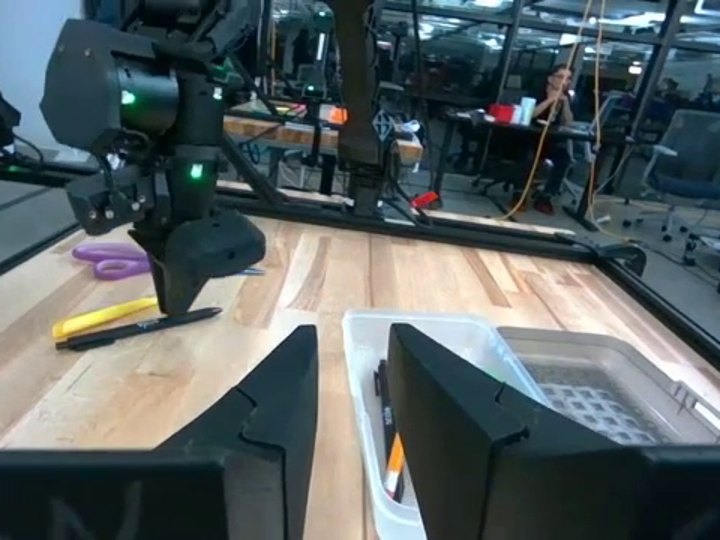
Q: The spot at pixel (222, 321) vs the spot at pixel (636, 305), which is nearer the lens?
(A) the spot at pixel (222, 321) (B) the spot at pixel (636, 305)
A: (A)
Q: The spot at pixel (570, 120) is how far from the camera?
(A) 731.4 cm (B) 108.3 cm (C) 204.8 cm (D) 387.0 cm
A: (D)
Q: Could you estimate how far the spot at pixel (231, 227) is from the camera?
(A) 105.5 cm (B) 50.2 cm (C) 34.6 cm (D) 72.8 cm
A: (C)
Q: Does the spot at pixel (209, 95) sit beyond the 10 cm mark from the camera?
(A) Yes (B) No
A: (A)
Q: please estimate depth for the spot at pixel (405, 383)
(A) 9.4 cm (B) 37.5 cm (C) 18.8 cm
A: (A)
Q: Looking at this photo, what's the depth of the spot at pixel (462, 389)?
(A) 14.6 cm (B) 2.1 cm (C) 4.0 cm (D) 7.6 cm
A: (D)
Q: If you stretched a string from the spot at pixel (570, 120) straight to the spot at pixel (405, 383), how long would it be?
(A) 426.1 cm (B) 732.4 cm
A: (A)
